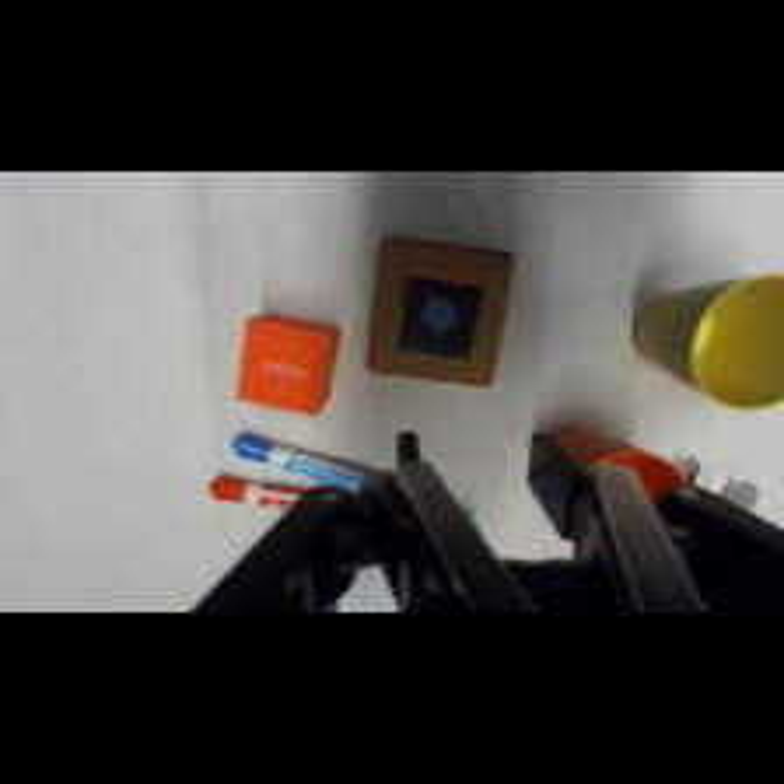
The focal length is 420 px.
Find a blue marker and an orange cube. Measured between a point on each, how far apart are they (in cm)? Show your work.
Blue marker: pixel (299, 460), depth ~ 33.8 cm
Orange cube: pixel (288, 362), depth ~ 28.1 cm
Difference across the image ~ 7.4 cm
Depth difference = 33.8 - 28.1 = 5.7 cm
Total distance = sqrt(difference across the image**2 + depth difference**2) = sqrt(7.4**2 + 5.7**2) = 9.3 cm
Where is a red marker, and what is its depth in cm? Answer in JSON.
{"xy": [253, 491], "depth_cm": 34.4}
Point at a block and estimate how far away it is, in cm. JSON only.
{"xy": [442, 313], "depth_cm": 28.7}
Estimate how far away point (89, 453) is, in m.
0.349
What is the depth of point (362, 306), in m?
0.322
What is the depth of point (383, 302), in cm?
28.7
